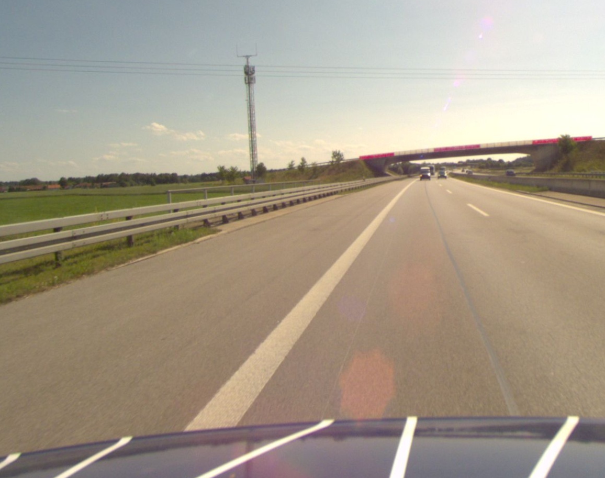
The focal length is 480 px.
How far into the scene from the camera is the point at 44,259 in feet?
28.5

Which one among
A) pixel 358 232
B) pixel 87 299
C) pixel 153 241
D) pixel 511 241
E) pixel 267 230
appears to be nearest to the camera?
pixel 87 299

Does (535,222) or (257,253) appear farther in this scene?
(535,222)

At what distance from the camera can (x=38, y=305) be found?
24.9 ft

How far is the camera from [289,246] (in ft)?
37.7

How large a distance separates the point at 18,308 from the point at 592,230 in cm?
1166

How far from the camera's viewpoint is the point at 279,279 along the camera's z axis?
8.06 m

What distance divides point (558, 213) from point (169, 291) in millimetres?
13360

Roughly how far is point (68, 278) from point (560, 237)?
9.75 metres

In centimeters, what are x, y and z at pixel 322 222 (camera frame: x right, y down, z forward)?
(81, -56, 1652)

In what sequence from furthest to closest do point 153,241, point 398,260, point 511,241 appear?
point 153,241
point 511,241
point 398,260

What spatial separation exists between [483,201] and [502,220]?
9108 millimetres

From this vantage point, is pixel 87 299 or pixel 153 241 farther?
pixel 153 241

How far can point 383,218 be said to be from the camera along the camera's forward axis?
1684 centimetres

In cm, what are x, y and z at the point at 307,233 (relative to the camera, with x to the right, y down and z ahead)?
(27, -18, 1383)

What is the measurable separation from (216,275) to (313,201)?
19.0 meters

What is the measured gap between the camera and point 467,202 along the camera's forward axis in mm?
21867

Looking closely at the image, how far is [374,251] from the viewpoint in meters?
10.1

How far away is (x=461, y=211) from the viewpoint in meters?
18.0

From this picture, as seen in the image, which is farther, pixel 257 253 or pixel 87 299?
pixel 257 253

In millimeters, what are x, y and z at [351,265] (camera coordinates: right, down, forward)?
(982, 481, 8967)

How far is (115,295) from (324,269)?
309 centimetres

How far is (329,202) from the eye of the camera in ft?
89.8
